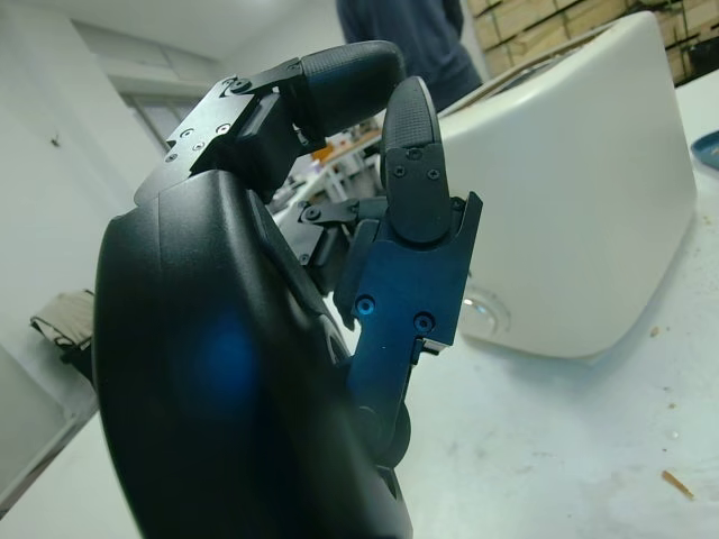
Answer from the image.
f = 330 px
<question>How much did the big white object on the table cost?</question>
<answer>The photo can't show that.</answer>
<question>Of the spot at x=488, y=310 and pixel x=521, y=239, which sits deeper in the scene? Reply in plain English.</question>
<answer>The spot at x=488, y=310, by depth.</answer>
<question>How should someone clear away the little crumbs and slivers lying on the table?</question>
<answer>Gently wipe or brush them off.</answer>
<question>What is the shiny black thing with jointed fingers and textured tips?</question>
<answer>It looks like a robotic hand or gripper.</answer>
